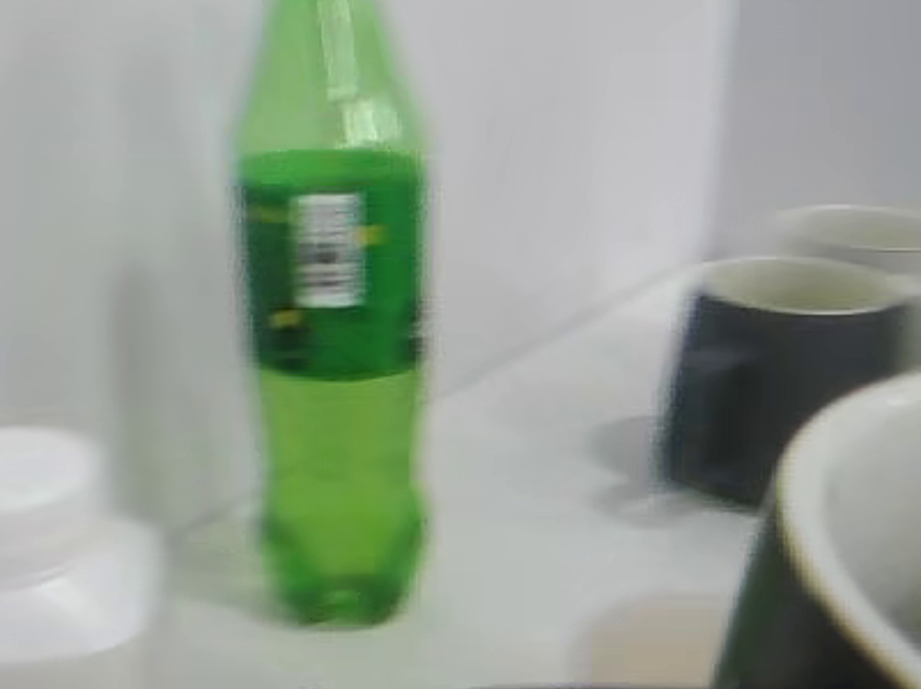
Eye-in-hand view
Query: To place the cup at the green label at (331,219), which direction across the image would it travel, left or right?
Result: Left
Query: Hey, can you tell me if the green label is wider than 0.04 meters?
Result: Yes
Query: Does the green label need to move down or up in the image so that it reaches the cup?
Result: Down
